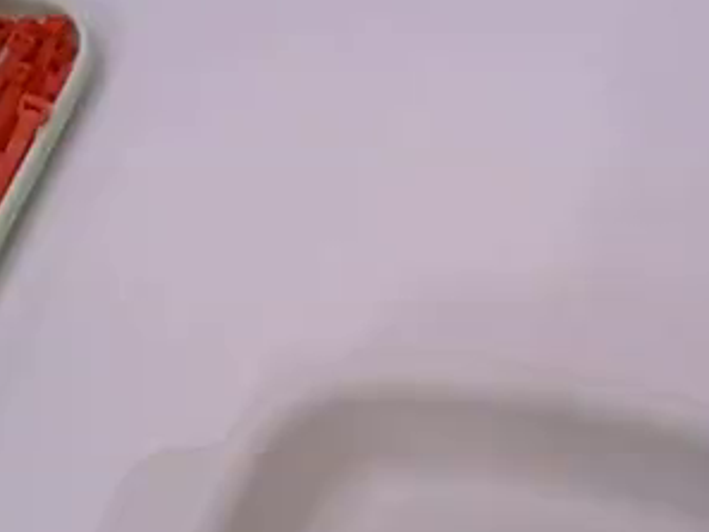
- estimated 3D distance, the spot at <390, 332> to the spot at <452, 103>: 9.5 cm
- estimated 3D distance, the spot at <674, 44> to the spot at <5, 15>: 26.2 cm
- estimated 3D distance, the spot at <442, 41> to the spot at <679, 29>: 8.6 cm
- the spot at <452, 103> distance to camera: 34.7 cm
- distant one of the spot at <674, 44>, the spot at <390, 332>: the spot at <674, 44>
- depth reading for the spot at <5, 15>: 39.7 cm
- the spot at <442, 41> camera range: 36.4 cm
